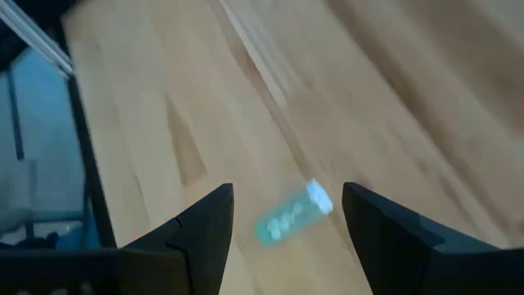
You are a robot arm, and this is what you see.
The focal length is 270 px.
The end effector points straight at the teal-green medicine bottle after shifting 1.7 cm right and 6.0 cm down.
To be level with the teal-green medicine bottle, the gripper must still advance 7.8 cm.
